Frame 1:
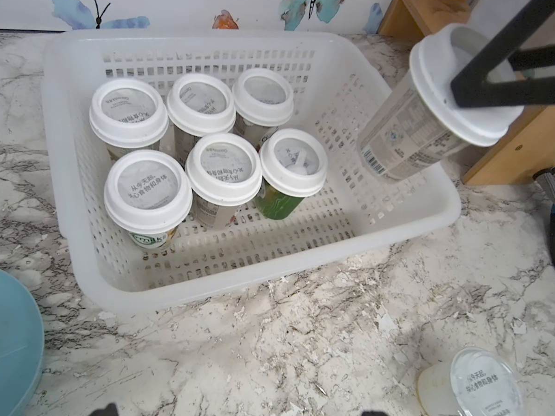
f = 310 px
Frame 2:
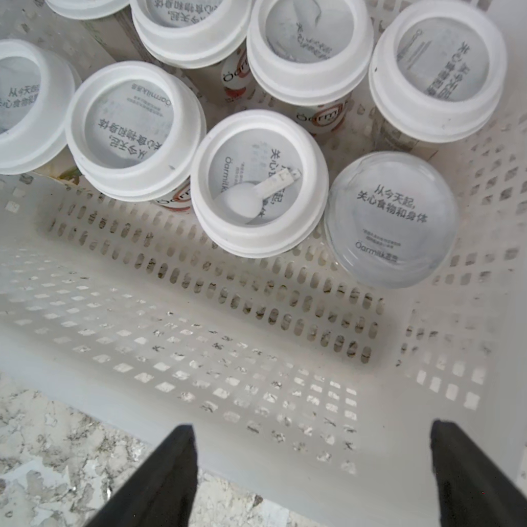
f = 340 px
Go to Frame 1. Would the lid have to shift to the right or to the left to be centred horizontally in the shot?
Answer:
Right.
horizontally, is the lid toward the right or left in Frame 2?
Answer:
Right.
